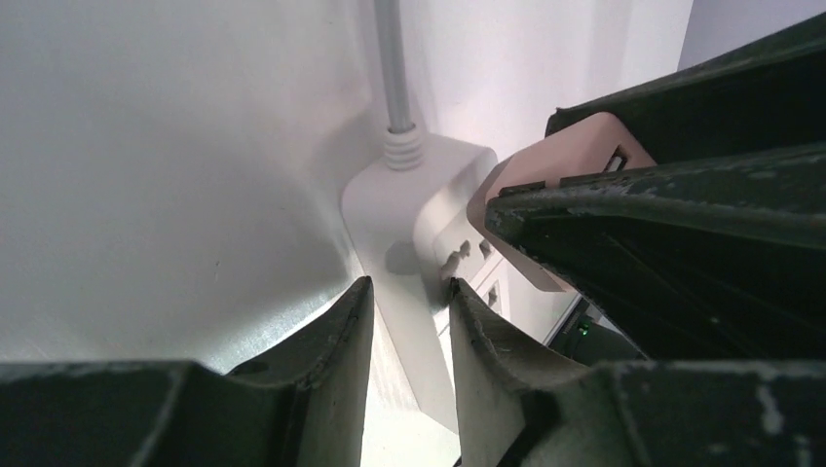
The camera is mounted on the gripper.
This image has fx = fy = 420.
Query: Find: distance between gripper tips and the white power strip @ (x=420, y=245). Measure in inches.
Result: About 1.3 in.
